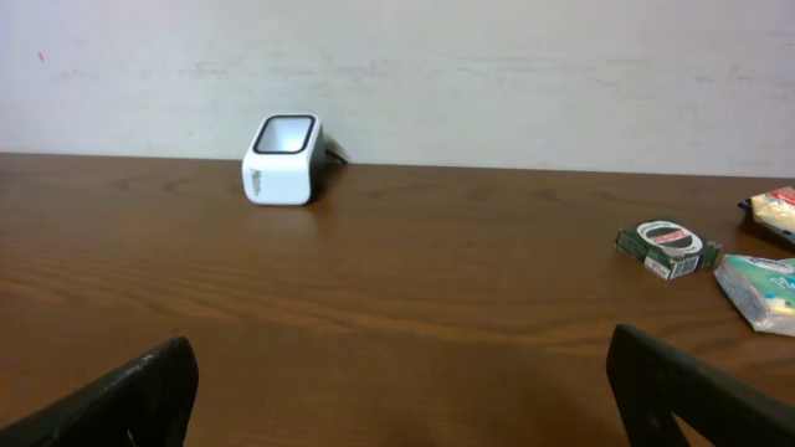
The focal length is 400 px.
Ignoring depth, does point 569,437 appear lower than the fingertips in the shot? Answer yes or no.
Yes.
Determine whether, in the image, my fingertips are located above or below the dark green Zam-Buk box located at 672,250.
Below.
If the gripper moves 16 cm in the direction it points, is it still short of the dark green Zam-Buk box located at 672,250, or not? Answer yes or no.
Yes.
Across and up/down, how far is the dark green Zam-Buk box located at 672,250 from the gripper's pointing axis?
Right 26.3 cm, then down 11.1 cm.
